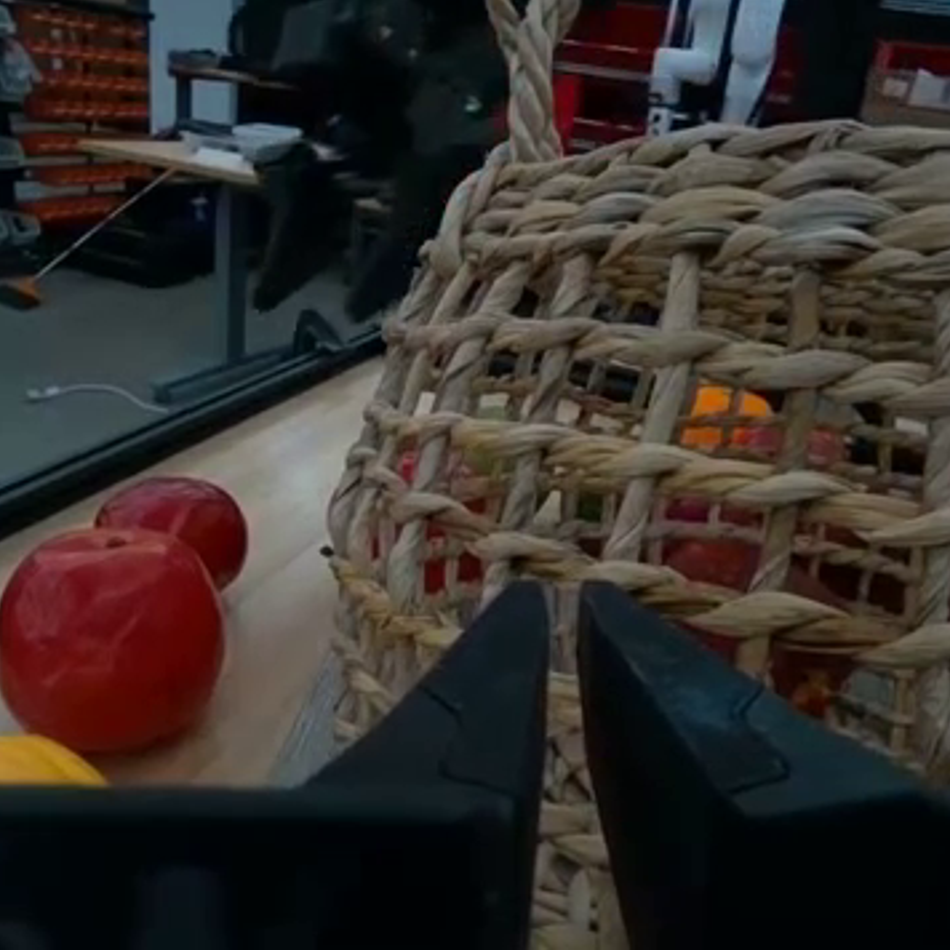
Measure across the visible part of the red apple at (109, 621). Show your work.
Physical span: about 7.6 cm
Edges: (109, 529), (109, 751)
Span in pixels = 751 - 529 = 222 px
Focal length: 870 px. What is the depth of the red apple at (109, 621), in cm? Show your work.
Distance from the camera = focal length * physical span / span in pixels = 870 * 7.6 / 222 = 29.8 cm
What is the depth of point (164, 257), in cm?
368.3
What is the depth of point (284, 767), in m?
0.307
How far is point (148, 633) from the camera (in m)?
0.288
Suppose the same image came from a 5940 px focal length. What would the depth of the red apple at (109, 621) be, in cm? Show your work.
Distance from the camera = focal length * physical span / span in pixels = 5940 * 7.6 / 222 = 203.4 cm
